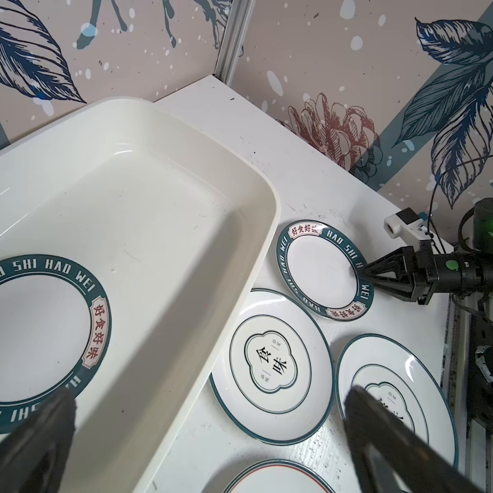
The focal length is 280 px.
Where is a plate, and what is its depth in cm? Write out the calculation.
Pixel: (272, 372)
Edge pixels: (249, 434), (308, 313)
Apparent size = √((308 - 249)² + (434 - 313)²) = 135 px
Actual size ≈ 17.2 cm
Depth = focal length × actual size / apparent size = 280 × 17.2 / 135 = 35.7 cm
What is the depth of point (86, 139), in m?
0.425
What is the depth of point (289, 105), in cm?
72.4
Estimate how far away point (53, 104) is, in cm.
43.9
